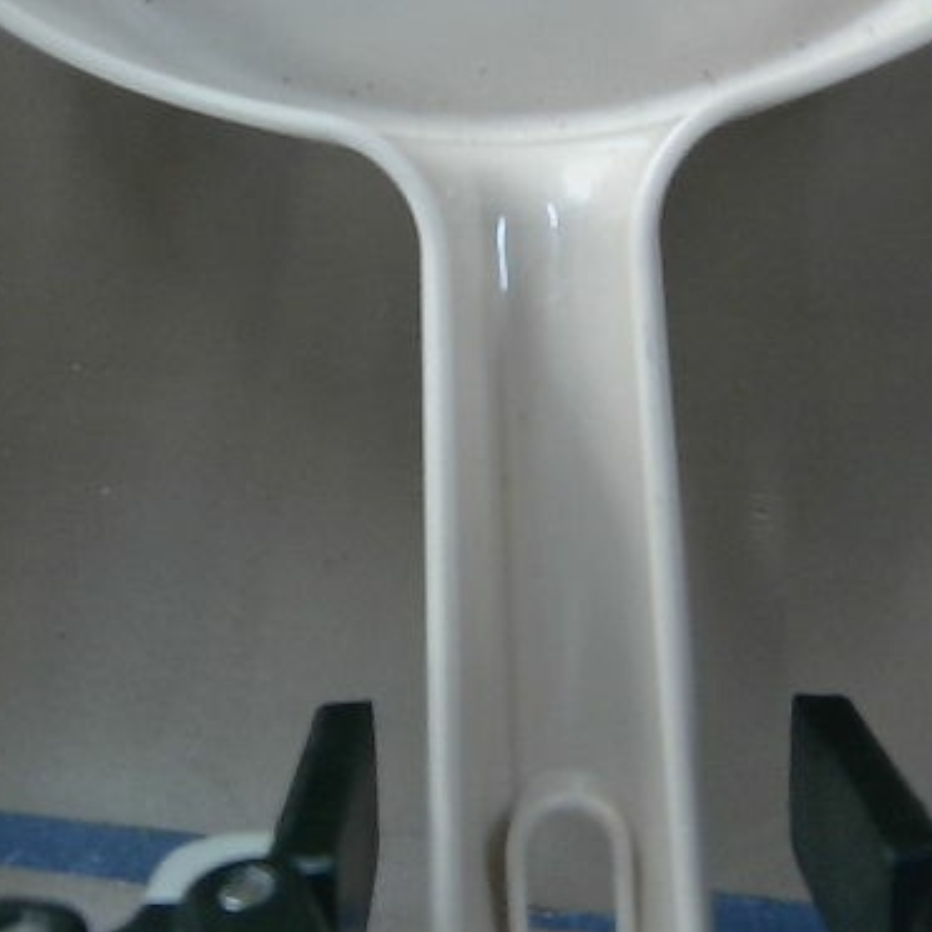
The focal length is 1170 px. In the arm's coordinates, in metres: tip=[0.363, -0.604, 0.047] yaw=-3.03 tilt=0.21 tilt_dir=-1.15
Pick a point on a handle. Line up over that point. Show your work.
Handle: at (556, 616)
Where the gripper would land: (578, 759)
Error right in the image ~ -0.002 m
Error up in the image ~ 0.023 m
Image right, in the arm's axes = (cos(yaw), sin(yaw)) = (cos(-3.03), sin(-3.03)) = (-0.994, -0.111)
Image up, in the arm's axes = (-sin(yaw), cos(yaw)) = (0.111, -0.994)
Move = error right * image right + error up * image up = -0.002 * (-0.994, -0.111) + 0.023 * (0.111, -0.994) = (0.005, -0.023) m
New position = tip + move = (0.363, -0.604) + (0.005, -0.023) = (0.368, -0.627) m
Distance to move = sqrt(0.005**2 + (-0.023)**2) = 0.024 m
Lined up to begin with (within 0.02 m)? 0.024 >= 0.02, so no
